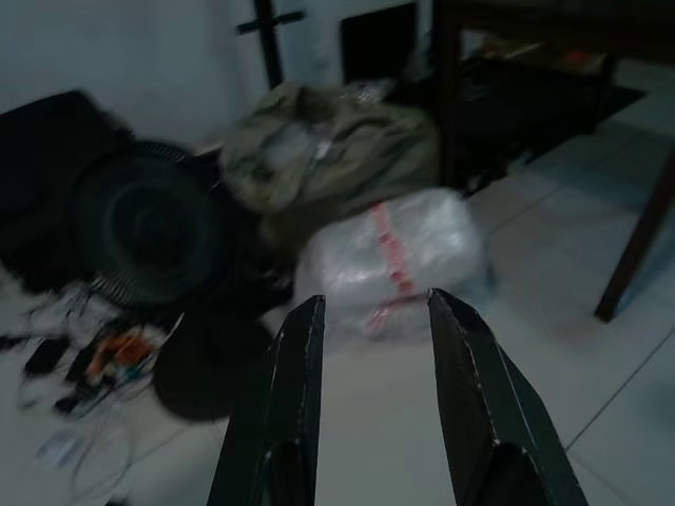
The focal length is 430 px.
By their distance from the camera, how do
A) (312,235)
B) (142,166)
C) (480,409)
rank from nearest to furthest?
(480,409), (142,166), (312,235)

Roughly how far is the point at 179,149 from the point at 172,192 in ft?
0.28

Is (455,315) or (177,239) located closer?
(455,315)

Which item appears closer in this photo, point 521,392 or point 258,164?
point 521,392

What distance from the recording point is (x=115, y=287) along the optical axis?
2.428ft

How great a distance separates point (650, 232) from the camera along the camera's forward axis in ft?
2.94

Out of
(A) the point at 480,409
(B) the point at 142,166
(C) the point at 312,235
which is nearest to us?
(A) the point at 480,409

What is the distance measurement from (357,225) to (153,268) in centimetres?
45.8

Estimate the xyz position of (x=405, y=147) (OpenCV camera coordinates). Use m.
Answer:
(0.163, -0.267, 1.089)

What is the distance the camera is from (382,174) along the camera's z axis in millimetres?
1063

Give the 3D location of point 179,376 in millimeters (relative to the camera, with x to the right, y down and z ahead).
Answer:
(-388, 300, 1033)

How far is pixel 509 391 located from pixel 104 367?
119.6 cm

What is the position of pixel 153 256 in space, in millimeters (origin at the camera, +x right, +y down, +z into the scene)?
(-348, 8, 797)

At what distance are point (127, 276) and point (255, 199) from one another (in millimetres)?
321

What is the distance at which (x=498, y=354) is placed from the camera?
80 mm

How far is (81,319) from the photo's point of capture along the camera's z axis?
1234 mm

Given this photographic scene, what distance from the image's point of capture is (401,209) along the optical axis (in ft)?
3.34

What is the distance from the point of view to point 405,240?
0.96 meters

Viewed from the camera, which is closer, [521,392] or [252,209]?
[521,392]

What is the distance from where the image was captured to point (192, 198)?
839mm

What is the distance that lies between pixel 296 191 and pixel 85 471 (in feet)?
2.42

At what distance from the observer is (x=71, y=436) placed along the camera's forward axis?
958mm

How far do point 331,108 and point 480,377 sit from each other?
3.890 feet
